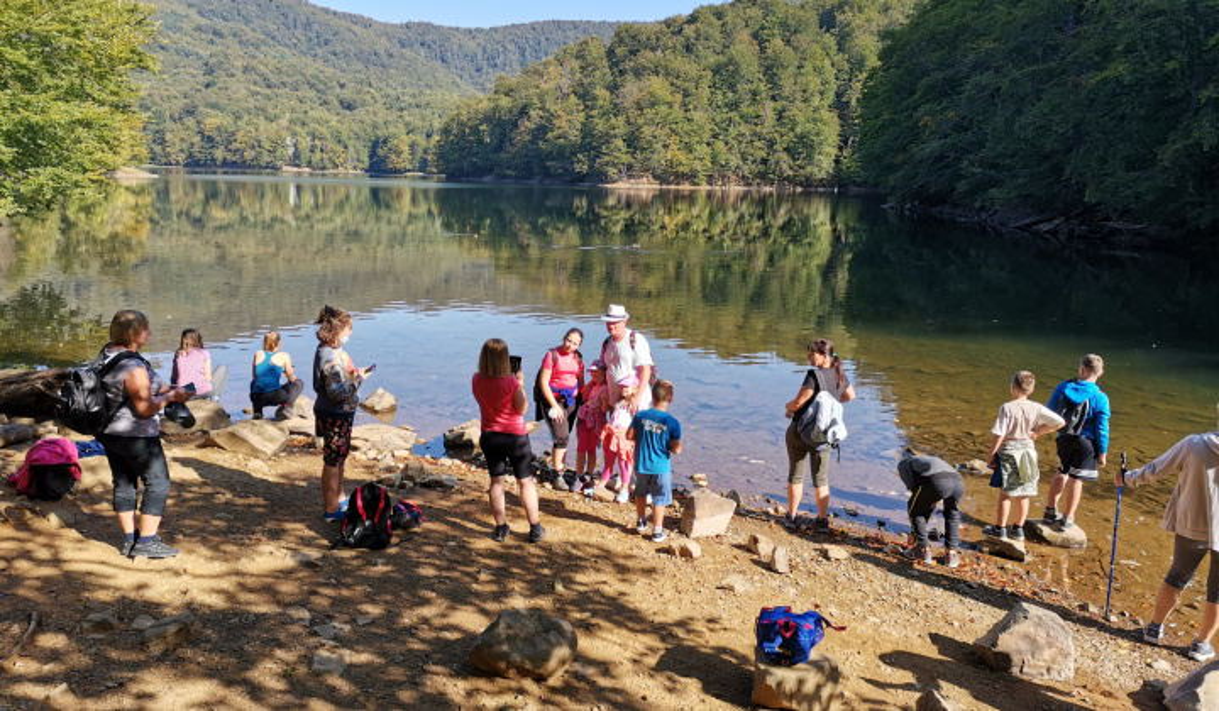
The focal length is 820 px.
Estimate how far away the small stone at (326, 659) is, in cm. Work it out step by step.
Edges: (310, 661), (347, 661)
Actual span ~ 22.1 cm
Apparent span = 347 - 310 = 37 px
Distance = focal length * actual span / apparent span = 820 * 22.1 / 37 = 489.8 cm
